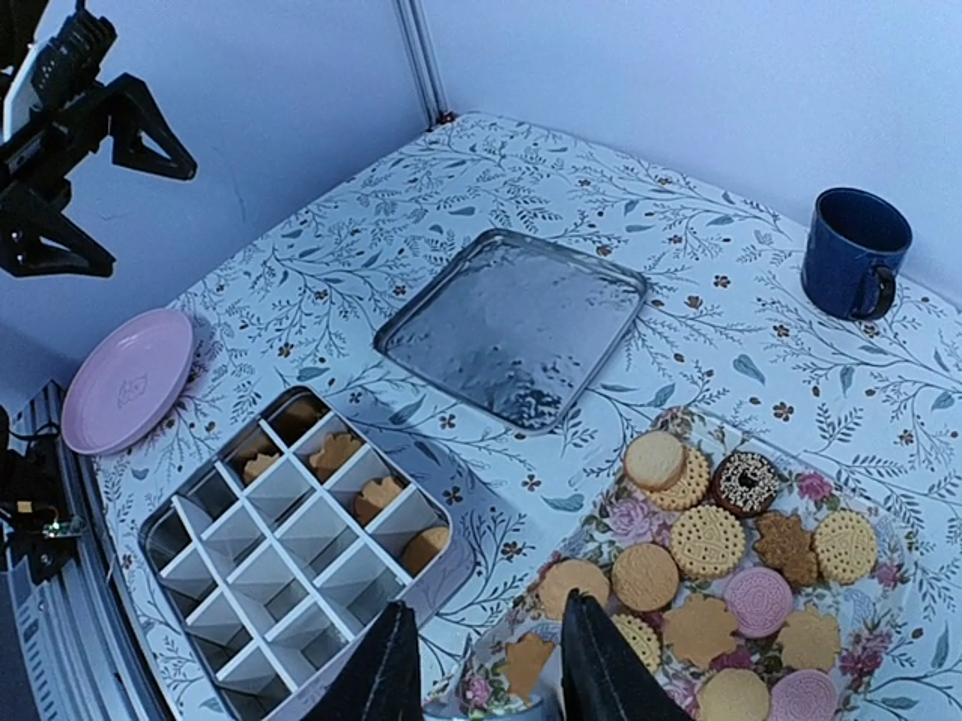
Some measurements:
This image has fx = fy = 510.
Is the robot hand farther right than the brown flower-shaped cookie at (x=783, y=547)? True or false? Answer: False.
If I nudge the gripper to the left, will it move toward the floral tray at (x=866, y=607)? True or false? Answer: False.
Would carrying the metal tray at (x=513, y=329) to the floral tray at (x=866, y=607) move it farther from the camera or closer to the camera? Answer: closer
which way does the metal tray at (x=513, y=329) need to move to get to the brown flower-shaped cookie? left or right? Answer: right
